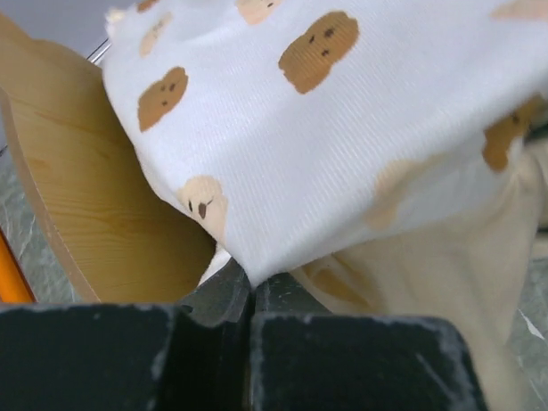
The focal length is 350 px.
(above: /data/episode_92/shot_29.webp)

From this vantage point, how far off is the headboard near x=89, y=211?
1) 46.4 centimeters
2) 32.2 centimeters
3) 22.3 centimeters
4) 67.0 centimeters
3) 22.3 centimeters
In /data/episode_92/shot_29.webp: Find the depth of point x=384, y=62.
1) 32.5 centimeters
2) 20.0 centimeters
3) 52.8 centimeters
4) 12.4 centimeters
4) 12.4 centimeters
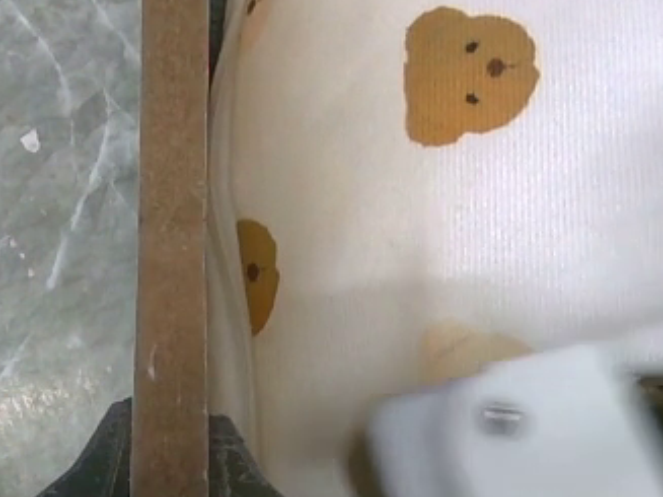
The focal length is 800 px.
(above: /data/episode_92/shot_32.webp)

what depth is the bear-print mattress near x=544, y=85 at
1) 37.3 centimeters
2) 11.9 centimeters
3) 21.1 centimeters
3) 21.1 centimeters
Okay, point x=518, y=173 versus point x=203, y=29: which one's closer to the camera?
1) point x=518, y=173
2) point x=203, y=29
2) point x=203, y=29
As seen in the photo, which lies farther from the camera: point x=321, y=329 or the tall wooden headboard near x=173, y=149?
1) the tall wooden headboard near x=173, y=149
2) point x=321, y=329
2) point x=321, y=329
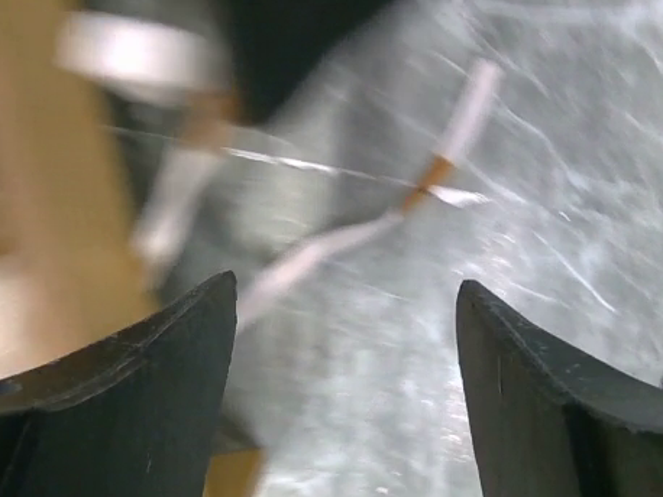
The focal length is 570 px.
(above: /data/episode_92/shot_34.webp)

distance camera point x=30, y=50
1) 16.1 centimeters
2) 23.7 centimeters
1) 16.1 centimeters
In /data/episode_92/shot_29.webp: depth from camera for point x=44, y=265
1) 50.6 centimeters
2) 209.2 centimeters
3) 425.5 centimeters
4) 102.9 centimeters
1) 50.6 centimeters
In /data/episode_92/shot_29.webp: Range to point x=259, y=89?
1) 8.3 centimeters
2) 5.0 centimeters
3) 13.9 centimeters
3) 13.9 centimeters
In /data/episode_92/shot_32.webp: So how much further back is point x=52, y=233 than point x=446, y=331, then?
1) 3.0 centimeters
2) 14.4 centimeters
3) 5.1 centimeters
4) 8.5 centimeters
2) 14.4 centimeters
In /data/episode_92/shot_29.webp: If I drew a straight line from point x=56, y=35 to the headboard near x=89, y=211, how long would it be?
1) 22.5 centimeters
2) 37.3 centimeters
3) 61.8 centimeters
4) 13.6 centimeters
2) 37.3 centimeters
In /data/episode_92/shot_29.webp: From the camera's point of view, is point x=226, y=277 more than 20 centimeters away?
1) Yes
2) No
2) No
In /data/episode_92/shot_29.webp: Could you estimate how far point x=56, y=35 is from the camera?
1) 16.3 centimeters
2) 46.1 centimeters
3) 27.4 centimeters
2) 46.1 centimeters
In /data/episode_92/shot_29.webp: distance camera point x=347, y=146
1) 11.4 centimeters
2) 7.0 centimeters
1) 11.4 centimeters
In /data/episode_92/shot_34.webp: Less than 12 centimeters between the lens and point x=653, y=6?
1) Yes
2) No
2) No
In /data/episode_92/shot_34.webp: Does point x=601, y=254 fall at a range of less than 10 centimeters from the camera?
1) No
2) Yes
1) No
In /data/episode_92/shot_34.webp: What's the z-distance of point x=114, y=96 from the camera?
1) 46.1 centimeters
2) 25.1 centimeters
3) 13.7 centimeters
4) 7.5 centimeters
2) 25.1 centimeters
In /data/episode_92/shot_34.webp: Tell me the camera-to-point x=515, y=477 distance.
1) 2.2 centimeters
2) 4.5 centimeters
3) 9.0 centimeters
3) 9.0 centimeters
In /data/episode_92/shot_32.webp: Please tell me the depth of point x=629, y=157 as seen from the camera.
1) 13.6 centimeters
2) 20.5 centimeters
2) 20.5 centimeters
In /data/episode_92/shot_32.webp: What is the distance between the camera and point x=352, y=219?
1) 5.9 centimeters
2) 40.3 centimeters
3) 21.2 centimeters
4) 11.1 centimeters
3) 21.2 centimeters
